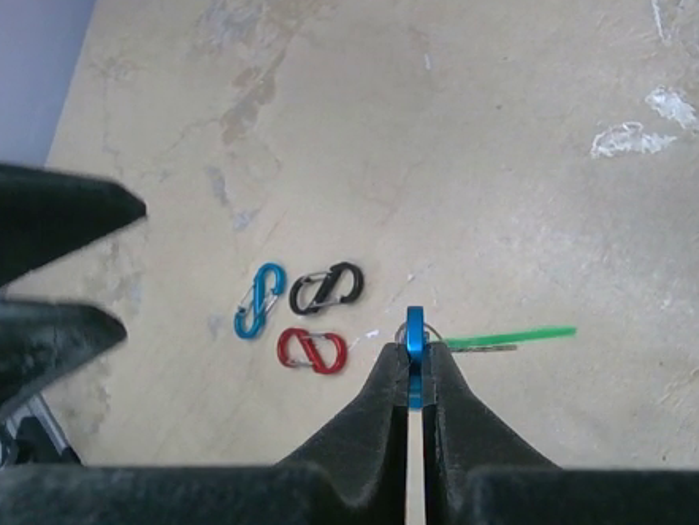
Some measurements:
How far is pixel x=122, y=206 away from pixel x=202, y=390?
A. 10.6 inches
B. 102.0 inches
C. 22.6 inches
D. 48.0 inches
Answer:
A
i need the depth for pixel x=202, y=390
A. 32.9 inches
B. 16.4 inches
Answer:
B
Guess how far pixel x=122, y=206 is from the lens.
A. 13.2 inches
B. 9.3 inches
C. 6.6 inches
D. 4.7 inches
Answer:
C
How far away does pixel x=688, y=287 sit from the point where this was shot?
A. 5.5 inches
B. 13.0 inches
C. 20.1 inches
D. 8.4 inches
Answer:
D
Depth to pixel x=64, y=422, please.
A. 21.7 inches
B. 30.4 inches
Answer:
A
